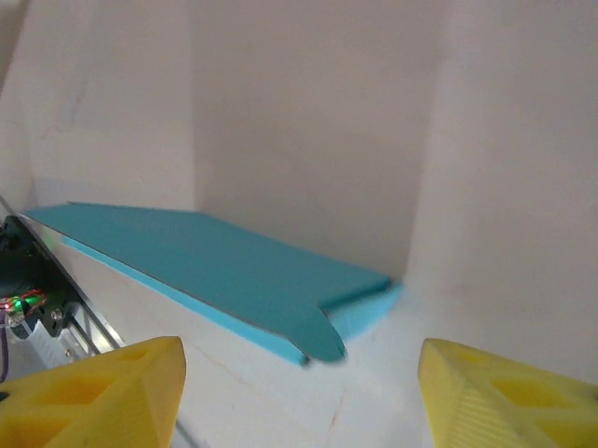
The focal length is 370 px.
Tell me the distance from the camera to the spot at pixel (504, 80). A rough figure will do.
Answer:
Approx. 9 inches
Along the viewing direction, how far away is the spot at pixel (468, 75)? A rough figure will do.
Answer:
Approx. 10 inches
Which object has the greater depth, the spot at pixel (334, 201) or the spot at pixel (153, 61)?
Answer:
The spot at pixel (153, 61)
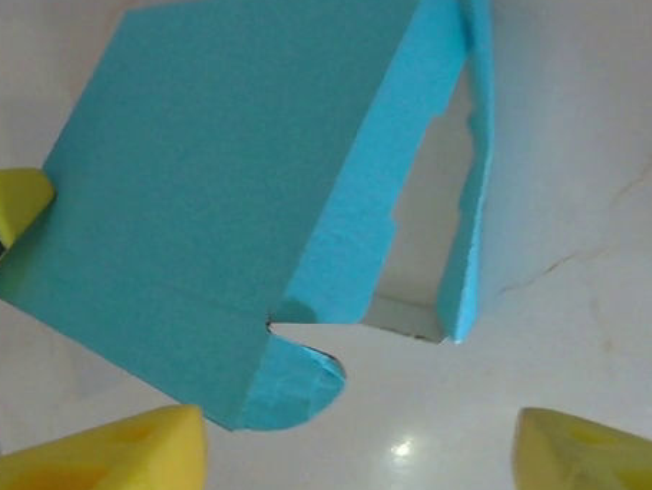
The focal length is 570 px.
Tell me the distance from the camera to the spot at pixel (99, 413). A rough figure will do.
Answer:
Approx. 18 inches
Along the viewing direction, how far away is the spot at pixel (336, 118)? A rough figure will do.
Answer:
Approx. 7 inches
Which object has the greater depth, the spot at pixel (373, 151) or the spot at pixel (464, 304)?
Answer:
The spot at pixel (464, 304)
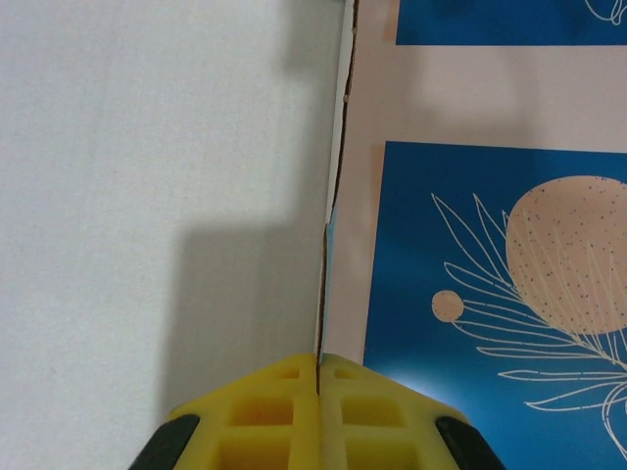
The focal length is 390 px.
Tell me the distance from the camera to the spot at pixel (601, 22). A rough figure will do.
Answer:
Approx. 17 inches
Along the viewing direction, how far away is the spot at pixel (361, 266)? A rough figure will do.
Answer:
Approx. 18 inches
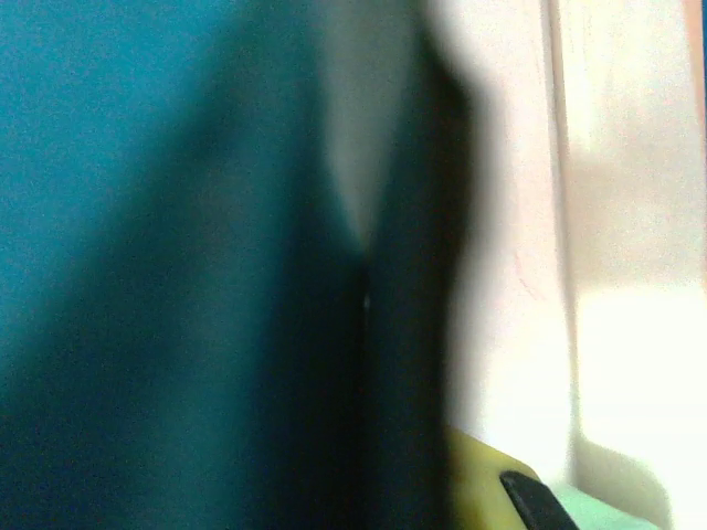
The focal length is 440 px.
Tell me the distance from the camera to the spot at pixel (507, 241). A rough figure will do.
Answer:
Approx. 18 inches
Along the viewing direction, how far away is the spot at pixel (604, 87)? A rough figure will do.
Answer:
Approx. 18 inches
